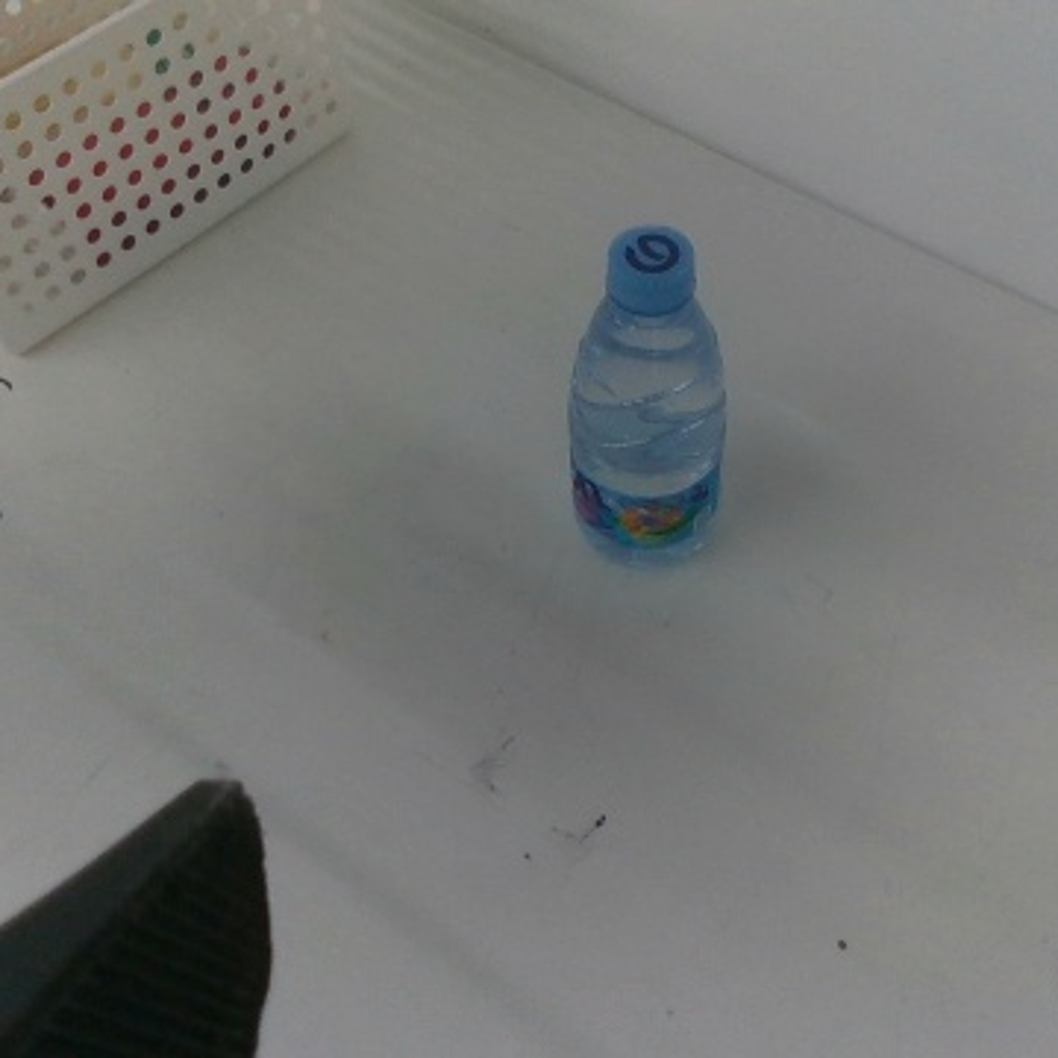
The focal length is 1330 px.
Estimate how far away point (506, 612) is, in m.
0.567
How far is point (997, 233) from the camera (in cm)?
66.5
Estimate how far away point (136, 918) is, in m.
0.092
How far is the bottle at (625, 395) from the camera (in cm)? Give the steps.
Real span ≈ 5.9 cm
Edge pixels: (571, 395), (724, 395)
Apparent span = 724 - 571 = 153 px
Distance = focal length × real span / apparent span = 1330 × 5.9 / 153 = 51.3 cm
